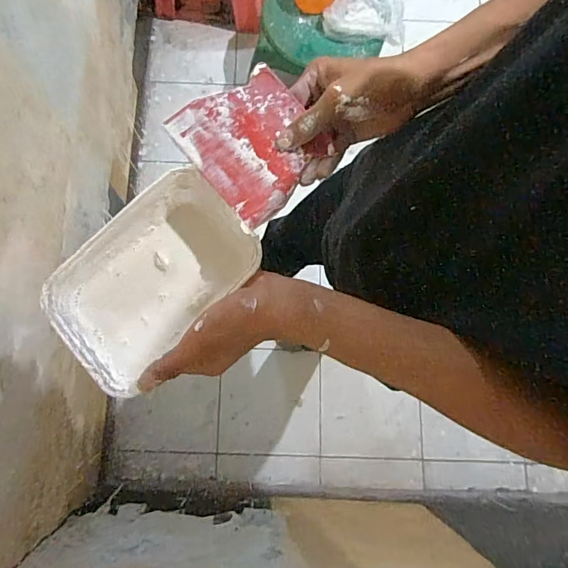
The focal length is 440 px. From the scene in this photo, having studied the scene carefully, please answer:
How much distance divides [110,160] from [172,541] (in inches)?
33.35

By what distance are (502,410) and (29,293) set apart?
683mm

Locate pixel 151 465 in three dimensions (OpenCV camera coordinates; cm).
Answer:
(-35.2, 46.9, 116.7)

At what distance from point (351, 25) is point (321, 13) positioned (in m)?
0.097

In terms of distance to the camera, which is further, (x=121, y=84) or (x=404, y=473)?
(x=404, y=473)

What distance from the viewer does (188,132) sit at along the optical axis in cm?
36.3

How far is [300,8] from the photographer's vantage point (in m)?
1.231

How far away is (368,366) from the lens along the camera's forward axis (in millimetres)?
351

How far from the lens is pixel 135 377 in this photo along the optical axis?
36.0 centimetres

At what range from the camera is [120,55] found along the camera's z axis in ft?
3.622

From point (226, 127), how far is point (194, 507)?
3.368 feet

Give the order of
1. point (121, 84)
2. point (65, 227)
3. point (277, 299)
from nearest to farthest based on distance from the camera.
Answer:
1. point (277, 299)
2. point (65, 227)
3. point (121, 84)

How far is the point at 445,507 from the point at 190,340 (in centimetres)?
105.1

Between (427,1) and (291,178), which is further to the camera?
(427,1)

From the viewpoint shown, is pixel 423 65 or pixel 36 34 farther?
pixel 36 34

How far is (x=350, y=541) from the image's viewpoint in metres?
0.920

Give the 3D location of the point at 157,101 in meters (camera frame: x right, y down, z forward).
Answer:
(-0.410, -0.593, 1.354)

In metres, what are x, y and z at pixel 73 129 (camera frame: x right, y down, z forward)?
(-0.422, -0.310, 0.827)

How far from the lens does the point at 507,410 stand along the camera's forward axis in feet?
1.099

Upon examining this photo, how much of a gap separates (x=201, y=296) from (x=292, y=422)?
100.5 cm

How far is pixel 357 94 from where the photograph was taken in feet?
1.124

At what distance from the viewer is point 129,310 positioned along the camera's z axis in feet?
1.245

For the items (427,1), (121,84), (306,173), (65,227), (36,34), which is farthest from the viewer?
(427,1)
